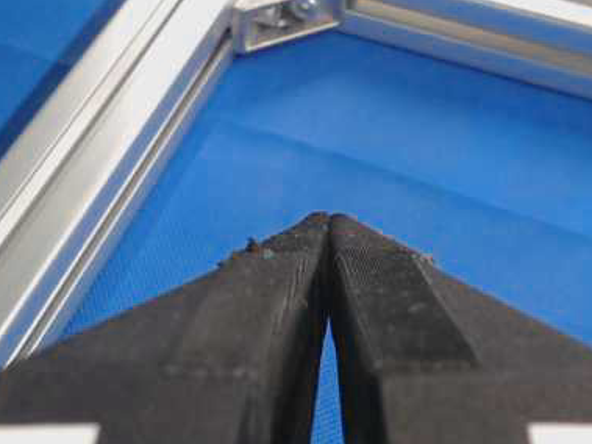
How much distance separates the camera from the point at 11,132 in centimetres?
30.6

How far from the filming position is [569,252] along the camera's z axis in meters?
0.287

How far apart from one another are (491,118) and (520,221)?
43 mm

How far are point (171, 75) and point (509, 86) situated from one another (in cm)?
11.5

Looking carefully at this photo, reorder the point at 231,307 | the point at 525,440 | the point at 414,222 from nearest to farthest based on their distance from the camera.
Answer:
1. the point at 525,440
2. the point at 231,307
3. the point at 414,222

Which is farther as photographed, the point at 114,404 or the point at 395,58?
the point at 395,58

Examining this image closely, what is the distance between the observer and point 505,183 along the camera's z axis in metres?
0.303

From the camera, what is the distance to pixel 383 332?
0.087 m

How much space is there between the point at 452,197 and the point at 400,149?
0.079 ft

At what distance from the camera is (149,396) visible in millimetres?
73

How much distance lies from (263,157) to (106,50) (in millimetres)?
56

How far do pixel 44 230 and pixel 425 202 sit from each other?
0.112 meters

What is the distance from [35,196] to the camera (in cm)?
26.0

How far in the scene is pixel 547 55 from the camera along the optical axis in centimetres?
32.3

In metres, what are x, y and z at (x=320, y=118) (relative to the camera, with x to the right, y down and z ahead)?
(0.008, -0.033, 0.316)

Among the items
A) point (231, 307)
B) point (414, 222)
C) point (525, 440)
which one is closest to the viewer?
point (525, 440)

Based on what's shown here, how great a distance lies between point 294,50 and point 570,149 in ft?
0.319

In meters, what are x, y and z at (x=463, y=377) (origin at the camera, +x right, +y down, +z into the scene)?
(0.013, 0.012, 0.075)

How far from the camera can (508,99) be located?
32.7cm

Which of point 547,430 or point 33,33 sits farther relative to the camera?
point 33,33

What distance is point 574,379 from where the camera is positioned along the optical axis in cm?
7.4

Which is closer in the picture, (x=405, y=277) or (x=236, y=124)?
(x=405, y=277)

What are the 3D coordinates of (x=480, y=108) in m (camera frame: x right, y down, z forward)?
(0.060, -0.037, 0.323)
